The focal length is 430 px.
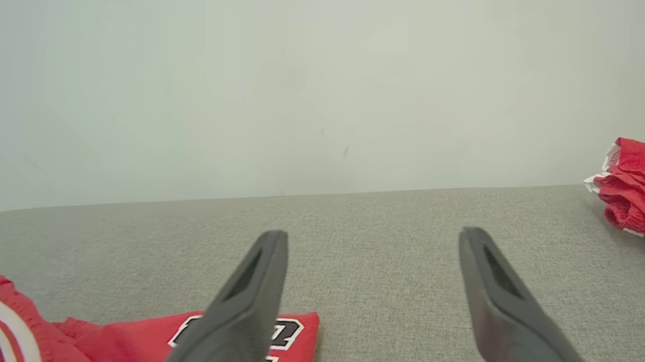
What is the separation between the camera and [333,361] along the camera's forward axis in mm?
257

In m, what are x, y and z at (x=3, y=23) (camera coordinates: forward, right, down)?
(0.774, -0.499, -0.247)

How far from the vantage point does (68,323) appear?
0.284 m

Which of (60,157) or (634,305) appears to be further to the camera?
(60,157)

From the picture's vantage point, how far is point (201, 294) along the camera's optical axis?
1.127 feet

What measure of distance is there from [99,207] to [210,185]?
200 millimetres

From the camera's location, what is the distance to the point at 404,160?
2.233 ft

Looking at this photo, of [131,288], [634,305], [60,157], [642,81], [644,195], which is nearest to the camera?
[634,305]

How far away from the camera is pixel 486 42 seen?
594 mm

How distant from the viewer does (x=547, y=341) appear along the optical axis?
0.070m

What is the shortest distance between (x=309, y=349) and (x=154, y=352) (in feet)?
0.293

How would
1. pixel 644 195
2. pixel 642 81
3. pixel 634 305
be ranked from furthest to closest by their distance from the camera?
pixel 642 81 > pixel 644 195 > pixel 634 305

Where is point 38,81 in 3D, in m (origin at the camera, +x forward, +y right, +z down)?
(0.796, -0.464, -0.162)

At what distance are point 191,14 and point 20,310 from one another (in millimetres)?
529

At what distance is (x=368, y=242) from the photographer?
379mm

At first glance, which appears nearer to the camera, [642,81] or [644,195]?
[644,195]

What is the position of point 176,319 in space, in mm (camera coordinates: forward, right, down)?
(274, -90, 86)

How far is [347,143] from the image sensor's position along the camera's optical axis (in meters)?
0.695

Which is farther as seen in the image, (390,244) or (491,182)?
(491,182)

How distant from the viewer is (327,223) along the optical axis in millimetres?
435

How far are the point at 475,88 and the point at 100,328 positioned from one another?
54.3 cm

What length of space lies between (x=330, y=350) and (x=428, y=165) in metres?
0.458

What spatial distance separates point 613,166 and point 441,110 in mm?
297
